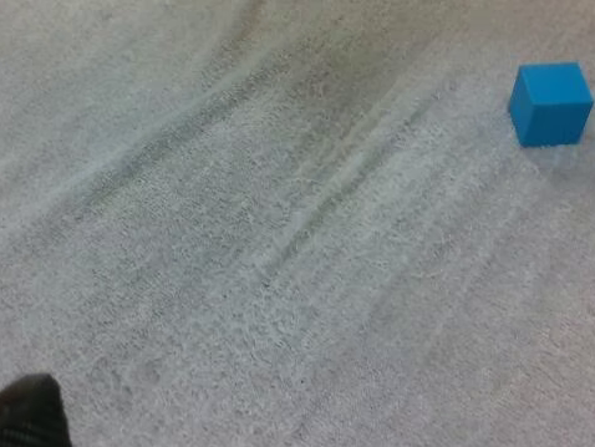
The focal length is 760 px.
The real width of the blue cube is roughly 5.4cm.
